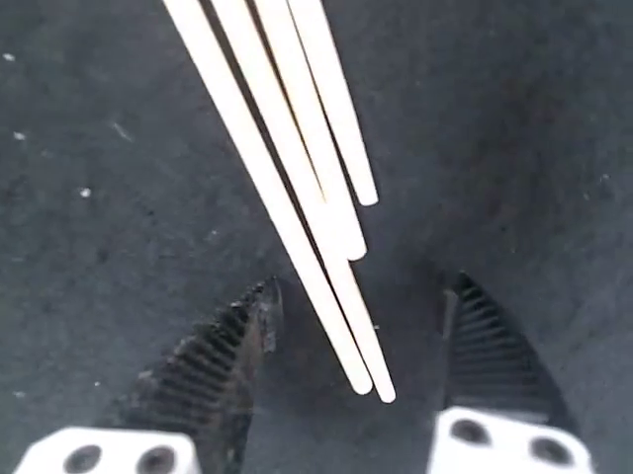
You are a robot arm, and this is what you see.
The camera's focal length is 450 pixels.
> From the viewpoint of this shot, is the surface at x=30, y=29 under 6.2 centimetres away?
no
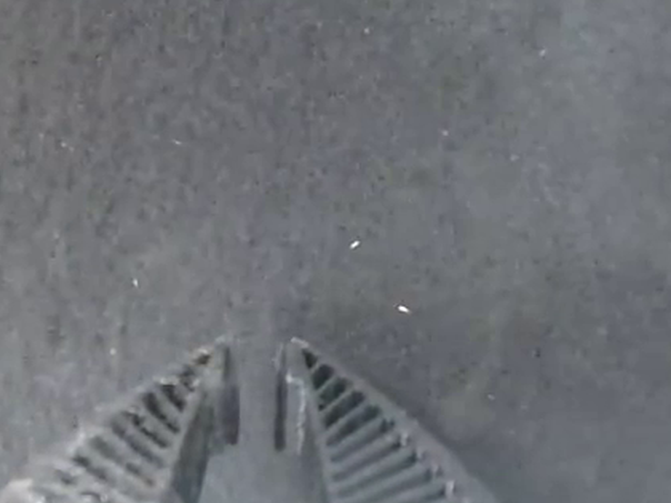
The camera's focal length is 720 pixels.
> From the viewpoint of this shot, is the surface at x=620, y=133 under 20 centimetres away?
yes
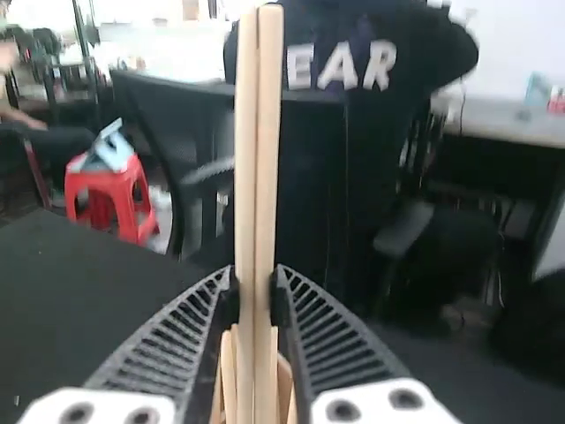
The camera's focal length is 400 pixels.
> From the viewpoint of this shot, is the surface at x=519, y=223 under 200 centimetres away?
yes
